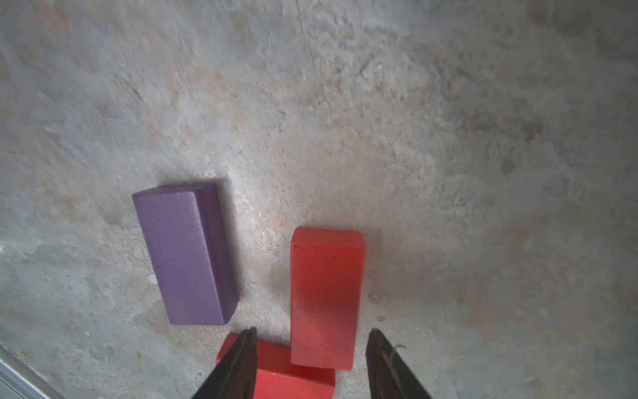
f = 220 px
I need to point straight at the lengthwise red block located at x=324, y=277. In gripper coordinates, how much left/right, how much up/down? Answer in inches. 0.2in to the right / 0.9in up
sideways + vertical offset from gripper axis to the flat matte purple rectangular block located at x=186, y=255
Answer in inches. 2.2in to the left / 1.0in up
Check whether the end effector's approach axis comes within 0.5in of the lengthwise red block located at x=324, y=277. No
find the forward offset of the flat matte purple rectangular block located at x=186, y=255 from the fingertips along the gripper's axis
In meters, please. Around 0.018m
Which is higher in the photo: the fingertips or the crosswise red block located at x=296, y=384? The fingertips
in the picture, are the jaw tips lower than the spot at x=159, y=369 No
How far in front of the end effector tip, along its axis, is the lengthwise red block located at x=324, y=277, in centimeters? Around 0.9cm
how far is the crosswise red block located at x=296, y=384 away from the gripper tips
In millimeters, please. Around 40mm
